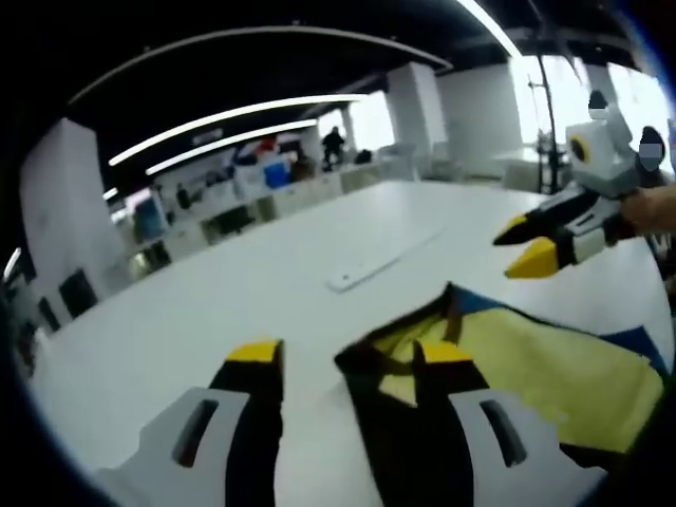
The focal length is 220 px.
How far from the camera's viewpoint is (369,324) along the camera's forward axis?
0.888 feet

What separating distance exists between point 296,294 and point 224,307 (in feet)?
0.473

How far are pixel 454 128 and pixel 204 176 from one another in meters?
6.848

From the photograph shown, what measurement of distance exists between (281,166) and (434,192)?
1.857 m

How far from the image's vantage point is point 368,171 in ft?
8.276

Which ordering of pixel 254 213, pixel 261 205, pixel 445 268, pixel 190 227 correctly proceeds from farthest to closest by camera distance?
pixel 254 213 → pixel 261 205 → pixel 190 227 → pixel 445 268

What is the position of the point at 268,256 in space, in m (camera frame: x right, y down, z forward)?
(-0.195, 0.023, 0.545)

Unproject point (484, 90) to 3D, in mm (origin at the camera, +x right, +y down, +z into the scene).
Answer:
(2827, -3207, 3103)

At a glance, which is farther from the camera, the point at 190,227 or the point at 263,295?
the point at 190,227

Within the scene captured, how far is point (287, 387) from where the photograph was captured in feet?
0.656

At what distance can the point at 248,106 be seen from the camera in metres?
3.827

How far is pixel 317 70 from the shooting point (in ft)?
10.590

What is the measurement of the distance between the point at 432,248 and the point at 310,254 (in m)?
0.265

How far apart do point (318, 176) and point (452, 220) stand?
1.987 metres

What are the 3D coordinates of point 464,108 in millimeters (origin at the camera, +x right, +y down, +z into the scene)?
(2543, -2988, 3677)

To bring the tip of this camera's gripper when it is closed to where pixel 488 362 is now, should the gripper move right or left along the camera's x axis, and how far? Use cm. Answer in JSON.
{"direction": "right", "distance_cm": 13.8}

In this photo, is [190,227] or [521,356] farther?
[190,227]

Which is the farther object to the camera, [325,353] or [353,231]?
[353,231]

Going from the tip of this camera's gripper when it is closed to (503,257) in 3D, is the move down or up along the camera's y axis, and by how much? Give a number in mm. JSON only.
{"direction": "up", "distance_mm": 33}

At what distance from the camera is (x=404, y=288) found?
32.2 centimetres

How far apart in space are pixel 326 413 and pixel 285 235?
1.840 ft

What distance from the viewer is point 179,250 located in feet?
5.364

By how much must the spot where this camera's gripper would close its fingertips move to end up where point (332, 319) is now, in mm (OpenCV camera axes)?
(-16, 47, 169)

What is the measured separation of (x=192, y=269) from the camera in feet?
1.868

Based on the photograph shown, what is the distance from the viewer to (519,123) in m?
2.907

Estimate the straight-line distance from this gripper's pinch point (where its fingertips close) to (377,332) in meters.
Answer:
0.100

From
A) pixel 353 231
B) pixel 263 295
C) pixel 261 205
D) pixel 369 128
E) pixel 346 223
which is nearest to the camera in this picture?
pixel 263 295
